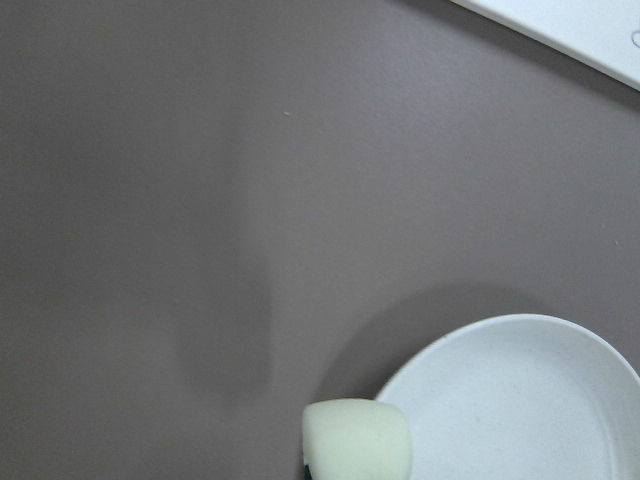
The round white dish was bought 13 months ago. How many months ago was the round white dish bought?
13 months ago
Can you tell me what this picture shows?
A round white dish and part of a flat white object with a straight edge sit on a plain grey surface, with a pale, rounded tip poking in at the bottom.
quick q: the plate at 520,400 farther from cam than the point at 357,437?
Yes.
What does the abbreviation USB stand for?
Universal Serial Bus
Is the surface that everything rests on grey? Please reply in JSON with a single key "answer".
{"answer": "yes"}
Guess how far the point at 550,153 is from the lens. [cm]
27.4
